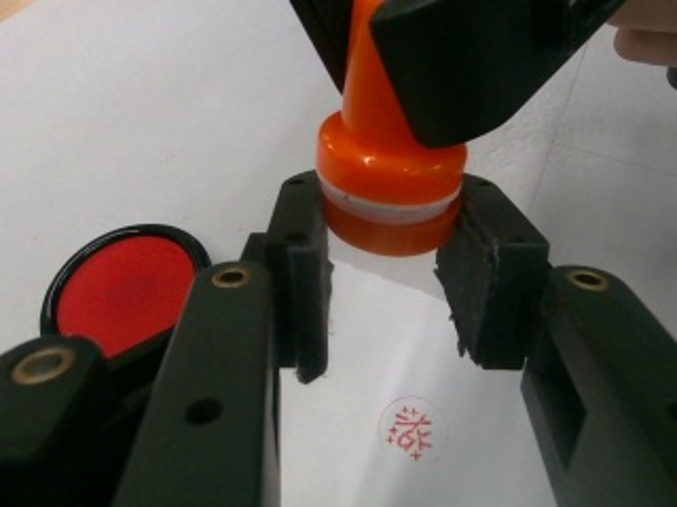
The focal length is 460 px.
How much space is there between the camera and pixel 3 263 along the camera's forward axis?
0.216 m

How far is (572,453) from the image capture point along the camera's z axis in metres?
0.069

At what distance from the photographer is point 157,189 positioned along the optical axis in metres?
0.234

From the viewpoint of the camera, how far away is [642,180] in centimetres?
20.9

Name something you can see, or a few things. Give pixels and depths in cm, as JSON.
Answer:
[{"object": "orange stamp", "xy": [388, 159], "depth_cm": 8.4}]

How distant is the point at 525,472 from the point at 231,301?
0.128m

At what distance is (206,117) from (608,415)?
252 mm

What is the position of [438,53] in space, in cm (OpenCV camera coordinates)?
(1.3, -2.6, 6.0)

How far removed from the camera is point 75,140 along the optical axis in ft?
0.855

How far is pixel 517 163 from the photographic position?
223mm

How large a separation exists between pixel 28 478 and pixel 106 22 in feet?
1.197

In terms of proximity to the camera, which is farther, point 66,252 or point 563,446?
point 66,252

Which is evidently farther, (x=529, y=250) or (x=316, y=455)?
(x=316, y=455)

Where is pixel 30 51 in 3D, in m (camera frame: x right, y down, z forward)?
(-0.208, -0.137, 0.316)

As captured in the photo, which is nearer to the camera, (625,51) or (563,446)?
(563,446)

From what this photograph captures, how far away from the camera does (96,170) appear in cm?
24.5

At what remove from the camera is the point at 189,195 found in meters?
0.229
